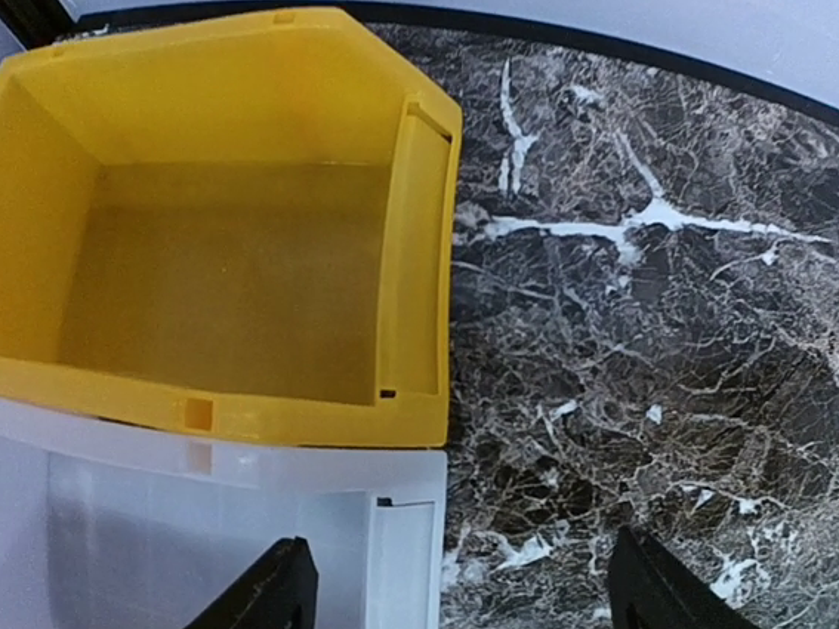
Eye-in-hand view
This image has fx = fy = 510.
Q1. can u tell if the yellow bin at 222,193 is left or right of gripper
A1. My answer: left.

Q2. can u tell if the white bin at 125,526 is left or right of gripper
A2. My answer: left.

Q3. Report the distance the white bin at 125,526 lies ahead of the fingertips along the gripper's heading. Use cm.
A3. 4.6cm or so.

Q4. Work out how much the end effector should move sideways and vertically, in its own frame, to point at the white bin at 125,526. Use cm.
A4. Shift 13.5cm left and 6.4cm down.

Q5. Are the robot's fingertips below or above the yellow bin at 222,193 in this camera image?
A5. In the camera image, the robot's fingertips are below the yellow bin at 222,193.

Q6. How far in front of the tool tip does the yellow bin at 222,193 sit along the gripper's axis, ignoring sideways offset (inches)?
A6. Something like 5.3in.

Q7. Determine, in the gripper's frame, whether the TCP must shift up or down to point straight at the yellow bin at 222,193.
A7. You'd move up.

